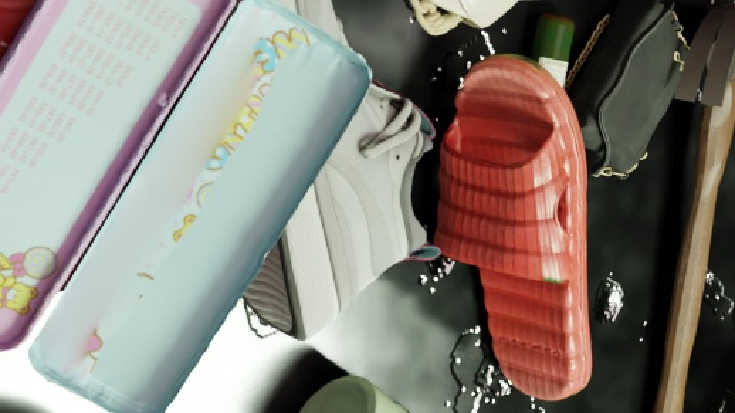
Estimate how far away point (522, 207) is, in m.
0.797
